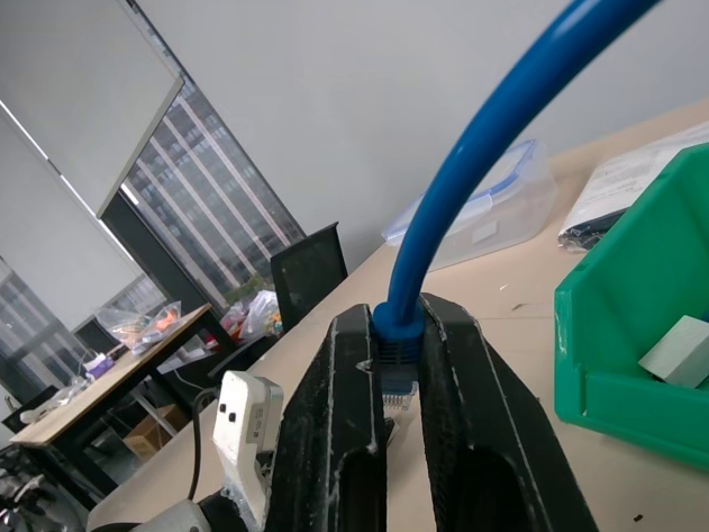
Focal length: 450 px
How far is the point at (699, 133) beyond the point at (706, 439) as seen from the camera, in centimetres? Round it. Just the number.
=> 24
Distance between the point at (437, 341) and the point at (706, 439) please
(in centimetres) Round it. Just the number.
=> 15
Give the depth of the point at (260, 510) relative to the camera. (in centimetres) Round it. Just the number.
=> 24
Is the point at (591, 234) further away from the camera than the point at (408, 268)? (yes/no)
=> yes
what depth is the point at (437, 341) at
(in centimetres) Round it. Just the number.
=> 8
